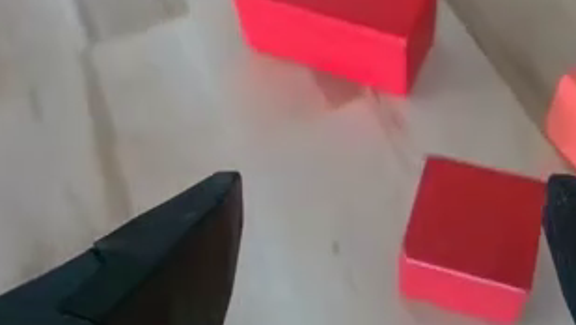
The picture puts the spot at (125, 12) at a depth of 23.6 centimeters.
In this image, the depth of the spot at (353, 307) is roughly 16.8 centimeters.
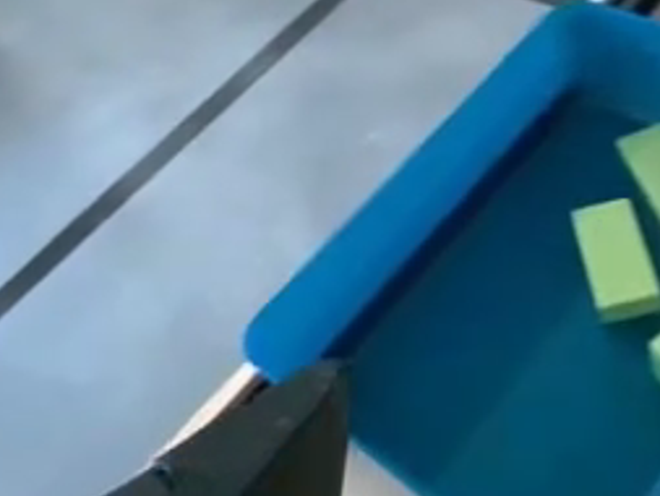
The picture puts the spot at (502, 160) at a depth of 45.8 centimeters.
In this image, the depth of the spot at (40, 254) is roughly 201.4 centimeters.
